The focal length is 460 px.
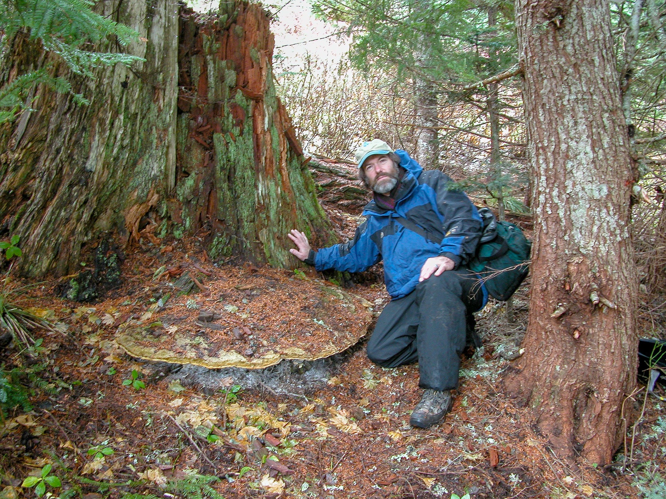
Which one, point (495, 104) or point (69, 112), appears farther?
point (495, 104)

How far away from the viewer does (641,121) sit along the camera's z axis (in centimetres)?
369

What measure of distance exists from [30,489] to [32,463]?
0.15 metres

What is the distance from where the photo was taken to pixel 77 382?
289cm

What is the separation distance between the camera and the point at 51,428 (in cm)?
250

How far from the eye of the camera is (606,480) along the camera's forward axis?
9.16ft

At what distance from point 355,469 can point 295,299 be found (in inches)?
60.2

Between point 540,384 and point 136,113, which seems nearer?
point 540,384

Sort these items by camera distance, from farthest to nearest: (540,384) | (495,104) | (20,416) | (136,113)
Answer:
(495,104)
(136,113)
(540,384)
(20,416)

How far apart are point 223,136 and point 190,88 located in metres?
0.51

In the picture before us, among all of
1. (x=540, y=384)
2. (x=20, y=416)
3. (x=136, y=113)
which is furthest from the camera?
(x=136, y=113)

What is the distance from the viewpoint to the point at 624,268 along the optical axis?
114 inches

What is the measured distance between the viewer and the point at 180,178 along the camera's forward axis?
4.15 metres

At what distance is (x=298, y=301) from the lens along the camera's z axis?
396 cm

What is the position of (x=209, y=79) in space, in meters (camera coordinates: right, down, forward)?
(-1.12, -1.55, 4.21)

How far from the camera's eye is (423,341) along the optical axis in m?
3.45

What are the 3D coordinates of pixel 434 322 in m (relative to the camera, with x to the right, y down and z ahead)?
(0.75, 0.55, 3.44)

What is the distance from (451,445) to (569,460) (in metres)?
0.72

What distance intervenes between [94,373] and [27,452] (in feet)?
2.36

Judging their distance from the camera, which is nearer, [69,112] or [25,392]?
[25,392]

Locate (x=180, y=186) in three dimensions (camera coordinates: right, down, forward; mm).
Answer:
(-1362, -565, 4137)

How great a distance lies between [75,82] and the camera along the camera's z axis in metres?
3.42

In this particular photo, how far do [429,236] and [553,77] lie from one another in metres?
1.52
